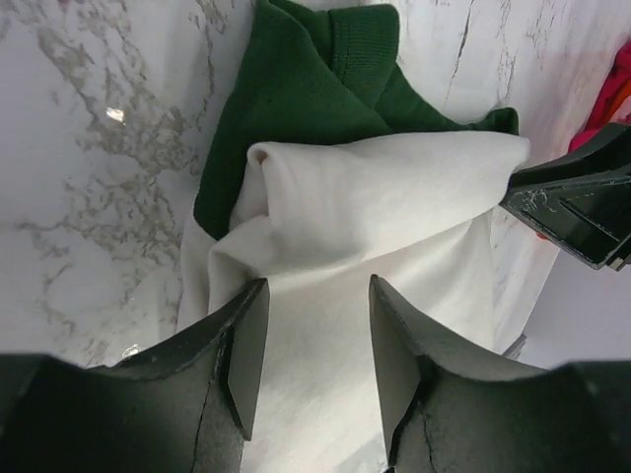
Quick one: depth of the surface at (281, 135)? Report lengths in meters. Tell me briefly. The camera is 0.129 m from the surface at (281, 135).
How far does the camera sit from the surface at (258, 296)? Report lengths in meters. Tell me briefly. Roughly 0.127 m.
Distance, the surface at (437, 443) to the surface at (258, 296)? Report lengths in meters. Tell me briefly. About 0.077 m, straight-line.
